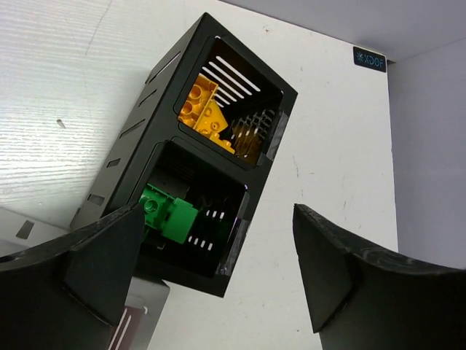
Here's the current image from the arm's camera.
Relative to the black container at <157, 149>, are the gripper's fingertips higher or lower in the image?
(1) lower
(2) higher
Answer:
1
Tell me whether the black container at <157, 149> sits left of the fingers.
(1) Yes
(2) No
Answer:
1
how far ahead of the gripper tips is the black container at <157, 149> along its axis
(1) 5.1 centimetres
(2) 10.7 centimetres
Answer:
1
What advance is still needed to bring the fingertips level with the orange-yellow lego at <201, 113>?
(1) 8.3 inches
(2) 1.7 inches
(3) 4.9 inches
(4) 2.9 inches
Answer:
3
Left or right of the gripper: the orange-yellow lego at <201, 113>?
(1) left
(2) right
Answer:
1
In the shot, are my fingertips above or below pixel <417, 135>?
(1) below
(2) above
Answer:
1
